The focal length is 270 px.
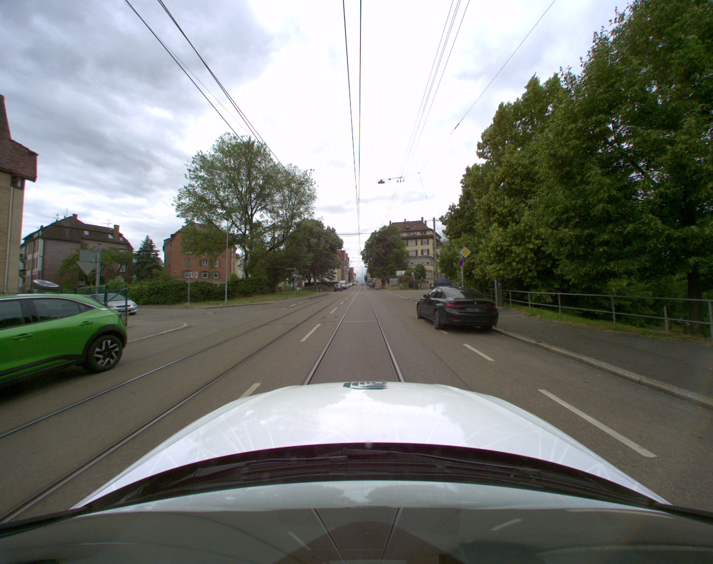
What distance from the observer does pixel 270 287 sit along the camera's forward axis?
3532cm

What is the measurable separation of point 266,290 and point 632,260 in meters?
31.0

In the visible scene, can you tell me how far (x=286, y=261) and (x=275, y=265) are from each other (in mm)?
1397

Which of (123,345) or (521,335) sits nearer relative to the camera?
(123,345)

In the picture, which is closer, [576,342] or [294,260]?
[576,342]

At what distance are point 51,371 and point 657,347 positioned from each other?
35.7 ft

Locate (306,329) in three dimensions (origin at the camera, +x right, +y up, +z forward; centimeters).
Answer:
(-186, -162, 896)

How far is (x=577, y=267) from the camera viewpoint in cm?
697

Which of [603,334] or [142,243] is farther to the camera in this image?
[142,243]

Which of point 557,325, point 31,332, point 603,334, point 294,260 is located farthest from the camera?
point 294,260

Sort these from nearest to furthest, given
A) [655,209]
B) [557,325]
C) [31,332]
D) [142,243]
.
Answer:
[31,332]
[655,209]
[557,325]
[142,243]

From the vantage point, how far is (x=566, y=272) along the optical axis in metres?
7.37

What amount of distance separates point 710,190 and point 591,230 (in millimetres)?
1836

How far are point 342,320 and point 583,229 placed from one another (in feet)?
26.3

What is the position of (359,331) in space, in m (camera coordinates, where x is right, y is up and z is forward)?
(-0.06, -1.56, 8.20)

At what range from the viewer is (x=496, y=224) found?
13.1 meters

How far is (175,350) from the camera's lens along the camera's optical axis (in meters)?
6.58

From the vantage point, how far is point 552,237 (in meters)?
7.39

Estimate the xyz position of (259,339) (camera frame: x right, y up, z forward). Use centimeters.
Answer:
(-289, -166, 755)

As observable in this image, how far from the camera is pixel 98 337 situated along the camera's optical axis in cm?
501

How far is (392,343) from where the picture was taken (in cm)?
656

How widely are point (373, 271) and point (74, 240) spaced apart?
207 ft

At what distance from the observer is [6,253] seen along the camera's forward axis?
51.3 feet
